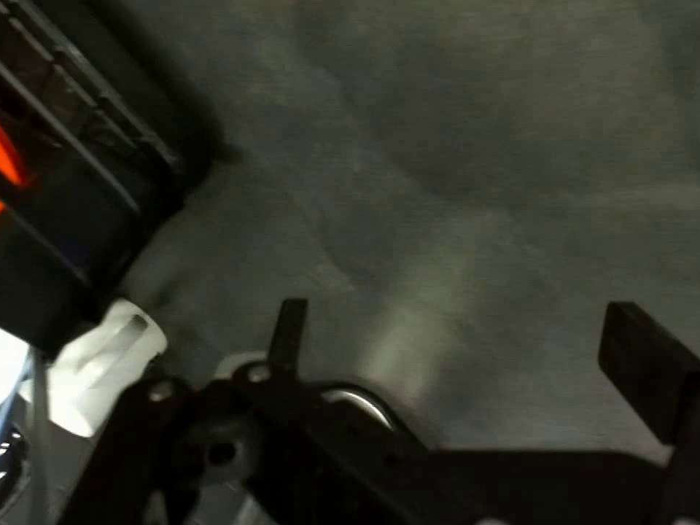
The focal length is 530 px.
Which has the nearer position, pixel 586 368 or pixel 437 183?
pixel 437 183

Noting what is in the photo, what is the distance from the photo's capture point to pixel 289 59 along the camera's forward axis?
255 mm

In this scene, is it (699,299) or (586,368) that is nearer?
(699,299)

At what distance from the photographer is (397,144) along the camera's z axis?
0.850 feet

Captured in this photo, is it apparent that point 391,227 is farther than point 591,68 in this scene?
Yes

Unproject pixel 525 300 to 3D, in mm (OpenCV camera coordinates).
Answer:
(96, 21, 290)

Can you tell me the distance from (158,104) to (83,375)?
0.293 m

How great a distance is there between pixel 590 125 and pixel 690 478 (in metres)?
0.167

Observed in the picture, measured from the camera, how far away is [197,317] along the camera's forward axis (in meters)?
0.479

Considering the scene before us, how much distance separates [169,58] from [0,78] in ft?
0.341

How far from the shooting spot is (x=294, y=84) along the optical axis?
263mm

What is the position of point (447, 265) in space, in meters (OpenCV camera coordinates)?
(0.054, 0.001, 0.298)

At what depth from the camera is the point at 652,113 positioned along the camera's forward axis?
199 millimetres

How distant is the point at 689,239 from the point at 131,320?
0.448 metres

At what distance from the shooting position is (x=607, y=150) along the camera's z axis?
21.6 centimetres

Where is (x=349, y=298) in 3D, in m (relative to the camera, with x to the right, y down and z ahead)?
(0.000, 0.024, 0.359)

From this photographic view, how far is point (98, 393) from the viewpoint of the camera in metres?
0.476

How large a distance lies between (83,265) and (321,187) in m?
0.129

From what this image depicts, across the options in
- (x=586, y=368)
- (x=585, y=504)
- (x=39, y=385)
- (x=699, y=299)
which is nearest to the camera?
(x=585, y=504)

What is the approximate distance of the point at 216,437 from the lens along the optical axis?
0.362 feet

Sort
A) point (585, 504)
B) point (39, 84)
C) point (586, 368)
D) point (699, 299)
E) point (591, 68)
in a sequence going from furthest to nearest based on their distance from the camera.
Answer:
point (586, 368) → point (39, 84) → point (699, 299) → point (591, 68) → point (585, 504)

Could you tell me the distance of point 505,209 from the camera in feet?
0.843

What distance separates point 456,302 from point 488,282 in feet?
0.097
